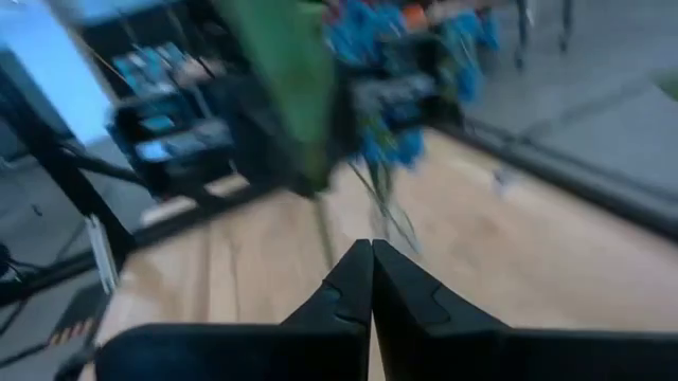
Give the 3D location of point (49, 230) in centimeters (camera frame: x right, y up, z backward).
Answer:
(-274.7, -35.5, -319.9)

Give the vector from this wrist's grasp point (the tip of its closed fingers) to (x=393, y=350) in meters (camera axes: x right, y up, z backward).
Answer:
(0.001, -0.018, 0.031)

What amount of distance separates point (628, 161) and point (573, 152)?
0.874 ft

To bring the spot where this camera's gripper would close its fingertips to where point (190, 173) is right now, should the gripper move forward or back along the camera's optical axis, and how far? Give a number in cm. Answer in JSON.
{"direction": "forward", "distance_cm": 8.8}

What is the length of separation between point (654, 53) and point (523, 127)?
1.500 m

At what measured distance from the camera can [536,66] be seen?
10.974ft

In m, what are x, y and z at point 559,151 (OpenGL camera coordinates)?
(1.328, 0.247, -2.072)

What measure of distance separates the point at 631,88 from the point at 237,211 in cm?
298.9

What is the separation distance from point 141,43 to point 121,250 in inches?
161.87

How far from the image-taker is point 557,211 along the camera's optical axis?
47.5cm

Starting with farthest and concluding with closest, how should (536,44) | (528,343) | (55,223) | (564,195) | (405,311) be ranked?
(536,44) → (55,223) → (564,195) → (405,311) → (528,343)

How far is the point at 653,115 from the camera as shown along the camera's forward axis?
2115mm

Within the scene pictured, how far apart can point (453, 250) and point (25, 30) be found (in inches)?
215.30

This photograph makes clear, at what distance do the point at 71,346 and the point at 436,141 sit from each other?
74.8 cm

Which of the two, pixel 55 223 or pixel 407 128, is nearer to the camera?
pixel 407 128

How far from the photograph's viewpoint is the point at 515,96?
289.3 centimetres

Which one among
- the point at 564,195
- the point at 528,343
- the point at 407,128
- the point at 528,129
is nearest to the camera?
the point at 528,343

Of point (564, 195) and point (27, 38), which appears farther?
point (27, 38)

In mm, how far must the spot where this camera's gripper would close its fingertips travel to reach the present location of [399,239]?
400

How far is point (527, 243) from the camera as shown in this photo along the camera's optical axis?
440 mm

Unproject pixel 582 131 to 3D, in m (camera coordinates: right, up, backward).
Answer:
(1.550, 0.391, -2.192)

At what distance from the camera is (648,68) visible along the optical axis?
2.622m

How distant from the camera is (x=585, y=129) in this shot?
219.3 cm

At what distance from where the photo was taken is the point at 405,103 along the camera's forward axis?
208 millimetres

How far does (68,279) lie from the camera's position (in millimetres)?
703

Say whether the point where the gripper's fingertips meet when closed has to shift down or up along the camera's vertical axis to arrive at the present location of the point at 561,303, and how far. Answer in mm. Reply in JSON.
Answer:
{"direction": "down", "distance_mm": 98}
